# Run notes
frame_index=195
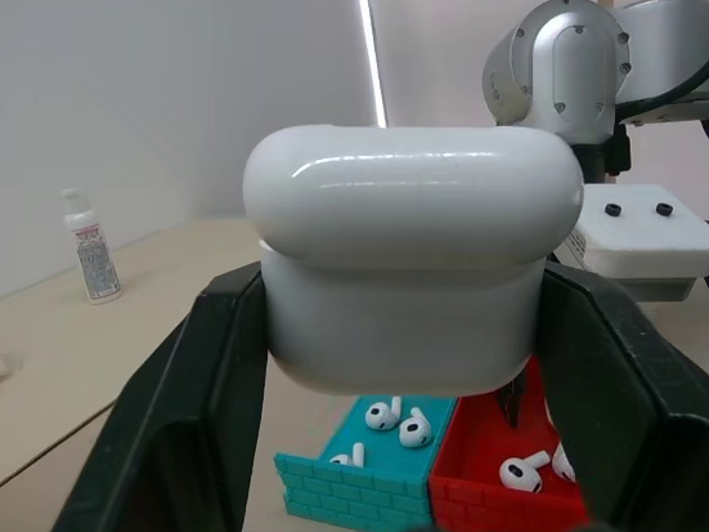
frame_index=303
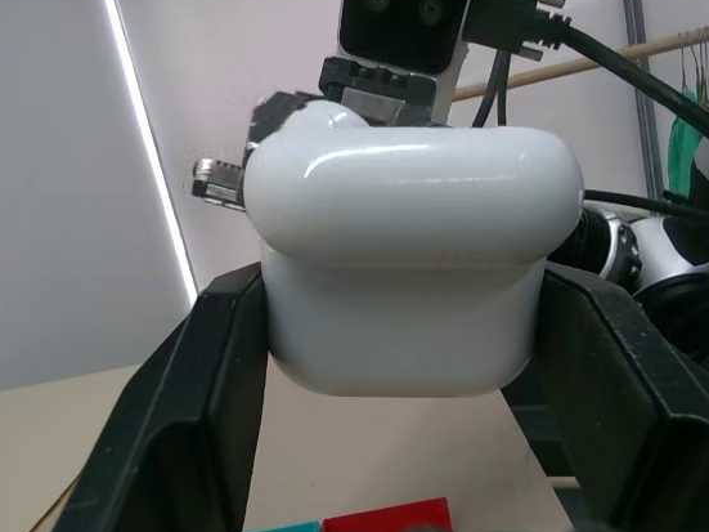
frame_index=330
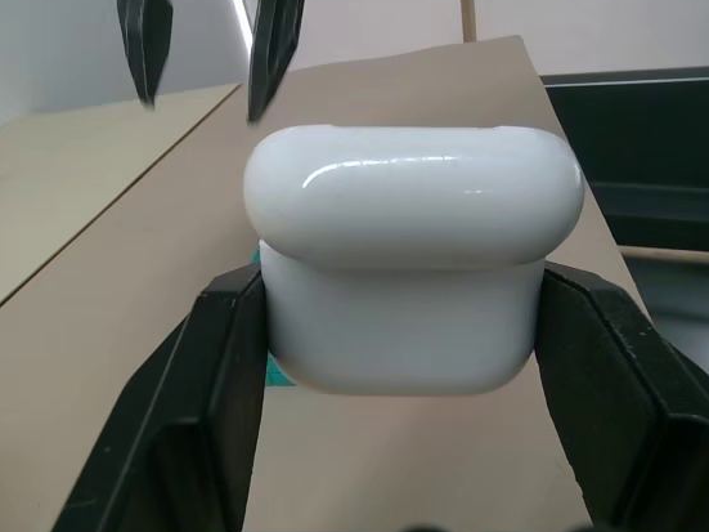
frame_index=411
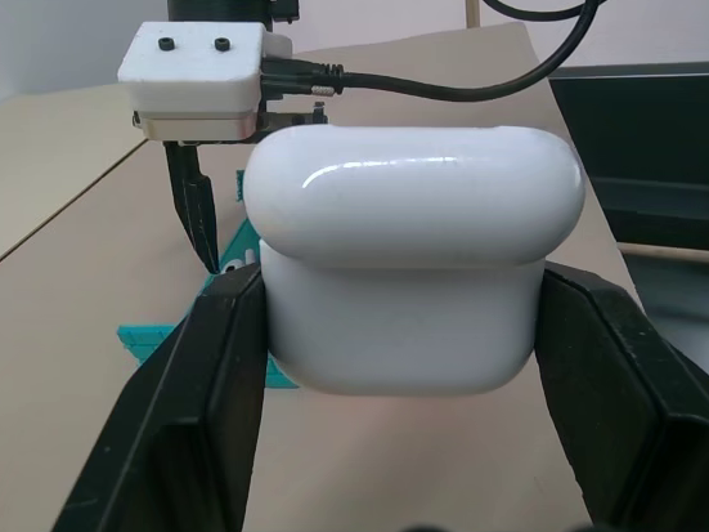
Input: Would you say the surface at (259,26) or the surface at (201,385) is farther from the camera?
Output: surface at (259,26)
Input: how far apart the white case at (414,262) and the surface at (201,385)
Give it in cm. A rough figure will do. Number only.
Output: 3
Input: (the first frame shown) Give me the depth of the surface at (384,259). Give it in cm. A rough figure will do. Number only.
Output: 8
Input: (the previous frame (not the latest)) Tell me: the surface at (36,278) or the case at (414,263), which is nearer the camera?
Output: case at (414,263)
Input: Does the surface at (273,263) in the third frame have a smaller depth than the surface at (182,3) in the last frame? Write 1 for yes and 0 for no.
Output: 1
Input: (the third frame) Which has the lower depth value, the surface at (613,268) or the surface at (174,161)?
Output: surface at (613,268)
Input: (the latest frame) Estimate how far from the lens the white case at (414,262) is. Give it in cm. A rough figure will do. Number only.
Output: 8
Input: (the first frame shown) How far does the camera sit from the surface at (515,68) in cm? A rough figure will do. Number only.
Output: 26
